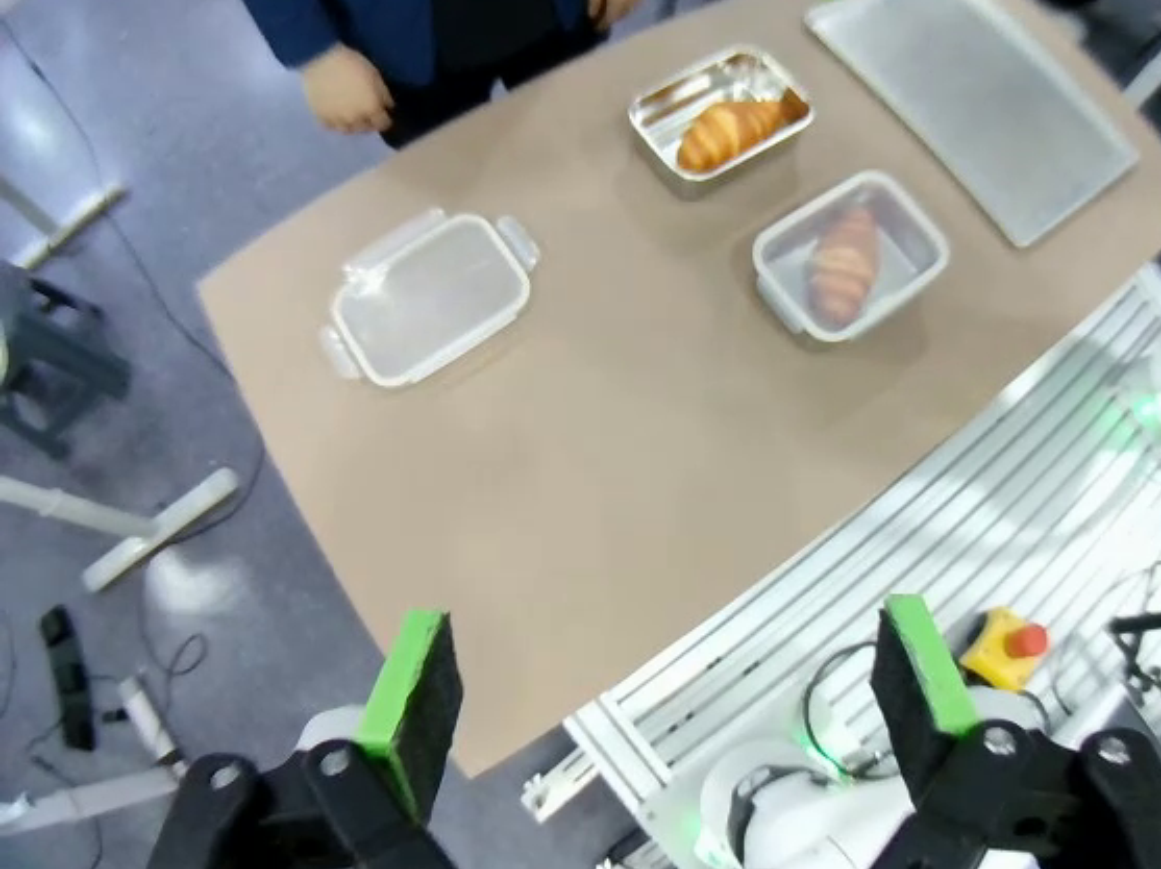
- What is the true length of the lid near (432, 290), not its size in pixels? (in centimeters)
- 22.6 centimeters
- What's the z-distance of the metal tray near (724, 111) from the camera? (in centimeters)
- 77.1 centimeters
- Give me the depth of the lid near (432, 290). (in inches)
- 28.8 inches
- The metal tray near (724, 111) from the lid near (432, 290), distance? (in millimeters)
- 362 millimeters
